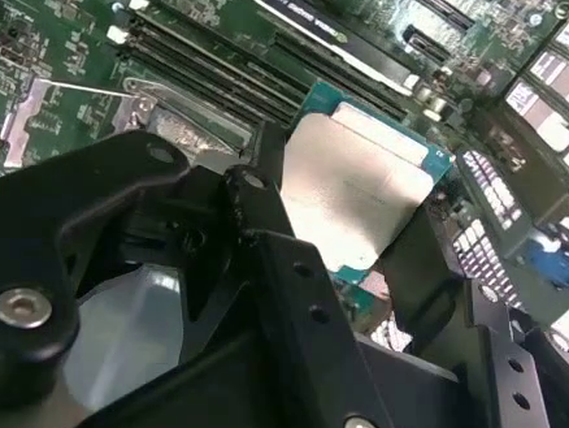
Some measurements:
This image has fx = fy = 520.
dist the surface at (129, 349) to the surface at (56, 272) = 0.27 metres
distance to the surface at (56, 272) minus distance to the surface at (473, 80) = -0.23 metres
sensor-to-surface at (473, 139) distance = 0.31 metres
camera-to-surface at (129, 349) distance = 0.32 metres
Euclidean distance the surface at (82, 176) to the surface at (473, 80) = 0.26 metres
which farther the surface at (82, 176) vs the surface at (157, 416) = the surface at (82, 176)
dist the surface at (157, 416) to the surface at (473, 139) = 0.28 metres
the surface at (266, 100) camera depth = 0.31 metres
